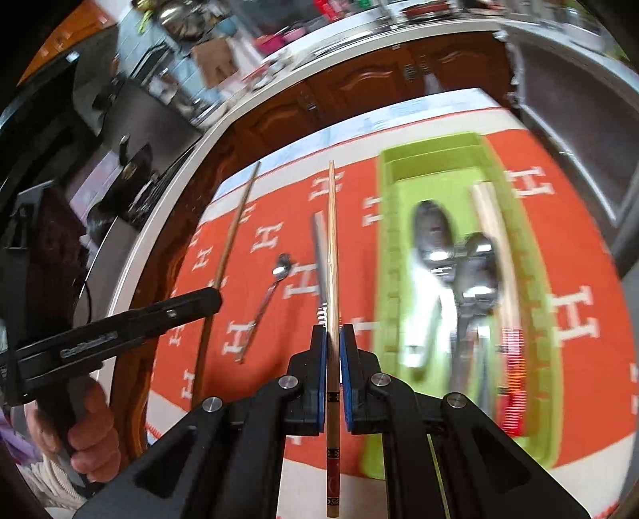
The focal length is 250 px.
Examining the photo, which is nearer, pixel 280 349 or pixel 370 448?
pixel 370 448

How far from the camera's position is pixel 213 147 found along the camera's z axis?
718mm

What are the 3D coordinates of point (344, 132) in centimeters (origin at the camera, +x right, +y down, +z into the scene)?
(2.7, -27.0, 41.2)

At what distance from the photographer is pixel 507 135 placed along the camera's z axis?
0.23 m

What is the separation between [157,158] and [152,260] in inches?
27.79

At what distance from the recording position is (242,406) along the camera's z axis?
0.07 metres

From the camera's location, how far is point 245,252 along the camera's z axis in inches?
14.00

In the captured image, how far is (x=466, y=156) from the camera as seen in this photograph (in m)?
0.22

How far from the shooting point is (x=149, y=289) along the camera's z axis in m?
0.49

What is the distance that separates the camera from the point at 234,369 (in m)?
0.26

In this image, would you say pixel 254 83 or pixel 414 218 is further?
pixel 254 83

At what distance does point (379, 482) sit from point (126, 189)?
0.95 meters

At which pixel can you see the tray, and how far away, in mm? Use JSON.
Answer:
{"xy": [385, 255], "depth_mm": 178}

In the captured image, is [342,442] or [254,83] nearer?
[342,442]

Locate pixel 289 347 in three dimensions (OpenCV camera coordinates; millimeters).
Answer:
(-41, 73, 239)

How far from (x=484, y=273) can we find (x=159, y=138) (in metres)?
1.18

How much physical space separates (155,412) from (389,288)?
44.1 cm

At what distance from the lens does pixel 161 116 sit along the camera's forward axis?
0.64 m

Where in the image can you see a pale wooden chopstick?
(332,240)
